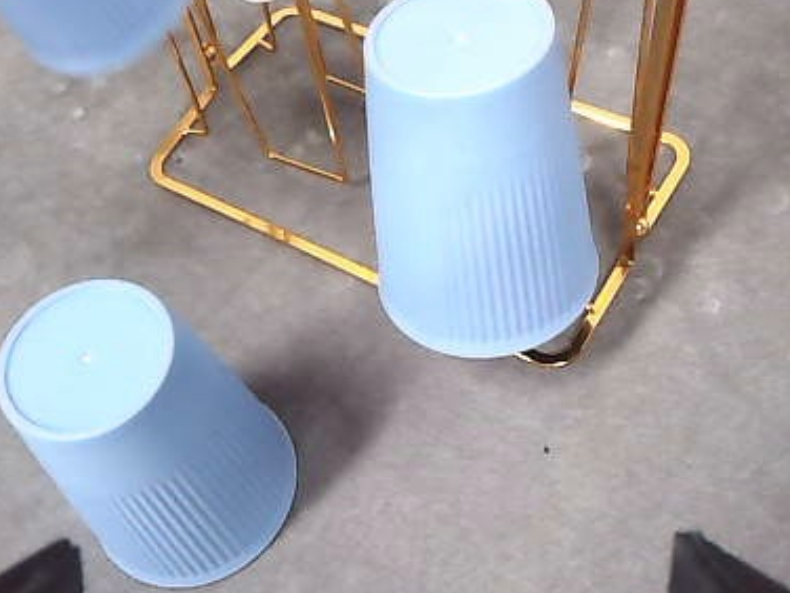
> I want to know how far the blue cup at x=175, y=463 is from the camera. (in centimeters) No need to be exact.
30 cm
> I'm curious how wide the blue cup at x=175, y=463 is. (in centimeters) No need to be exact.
7 cm
